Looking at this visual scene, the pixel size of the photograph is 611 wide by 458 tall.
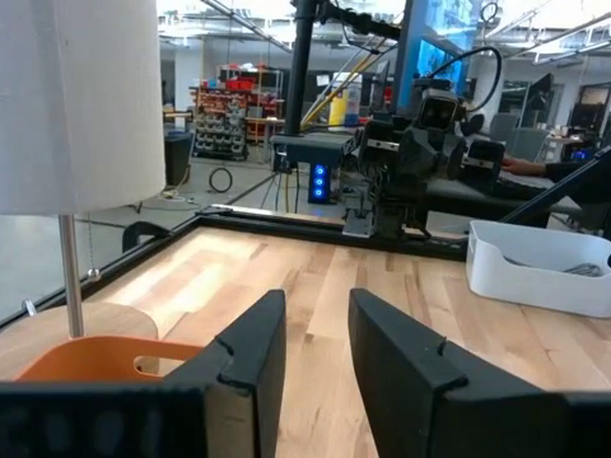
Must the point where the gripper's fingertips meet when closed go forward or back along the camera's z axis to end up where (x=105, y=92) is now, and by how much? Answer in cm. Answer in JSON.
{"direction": "forward", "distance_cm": 13.6}

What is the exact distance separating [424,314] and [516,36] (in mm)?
3579

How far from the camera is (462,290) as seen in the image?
45.6 centimetres

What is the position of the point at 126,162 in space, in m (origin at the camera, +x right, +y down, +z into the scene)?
(-0.120, -0.045, 0.269)

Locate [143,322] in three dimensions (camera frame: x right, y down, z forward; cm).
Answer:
(-13.4, 7.7, 33.0)

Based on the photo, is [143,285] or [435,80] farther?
[435,80]

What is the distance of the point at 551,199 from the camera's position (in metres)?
0.663

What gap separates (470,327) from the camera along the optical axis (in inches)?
15.36

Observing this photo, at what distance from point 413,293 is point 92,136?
13.37 inches

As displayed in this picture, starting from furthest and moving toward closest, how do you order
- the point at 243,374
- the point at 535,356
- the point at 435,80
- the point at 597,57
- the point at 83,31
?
the point at 597,57 → the point at 435,80 → the point at 535,356 → the point at 83,31 → the point at 243,374

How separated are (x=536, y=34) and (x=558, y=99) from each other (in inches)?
20.55

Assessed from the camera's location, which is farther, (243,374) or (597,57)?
(597,57)

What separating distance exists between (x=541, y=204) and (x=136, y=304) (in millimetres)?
611

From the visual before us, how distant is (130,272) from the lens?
16.93 inches

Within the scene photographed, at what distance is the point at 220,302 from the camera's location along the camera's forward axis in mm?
400

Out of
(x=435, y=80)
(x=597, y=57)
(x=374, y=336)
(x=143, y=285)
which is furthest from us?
(x=597, y=57)

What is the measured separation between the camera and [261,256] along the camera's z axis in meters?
0.494

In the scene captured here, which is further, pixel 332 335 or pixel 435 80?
pixel 435 80

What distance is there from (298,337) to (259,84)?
3586 mm

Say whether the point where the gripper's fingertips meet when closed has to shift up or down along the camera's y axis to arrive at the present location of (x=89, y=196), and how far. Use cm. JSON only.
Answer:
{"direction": "up", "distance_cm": 4.1}

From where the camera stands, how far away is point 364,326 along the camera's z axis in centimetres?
9.0

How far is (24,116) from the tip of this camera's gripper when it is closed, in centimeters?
21.6

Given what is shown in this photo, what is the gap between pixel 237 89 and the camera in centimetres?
364.8

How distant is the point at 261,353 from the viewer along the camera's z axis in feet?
0.227

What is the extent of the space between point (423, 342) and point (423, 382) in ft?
0.039

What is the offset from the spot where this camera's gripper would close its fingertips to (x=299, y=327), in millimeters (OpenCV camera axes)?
(-9, 69, 264)

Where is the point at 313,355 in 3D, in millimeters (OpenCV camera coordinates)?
(6, 105, 341)
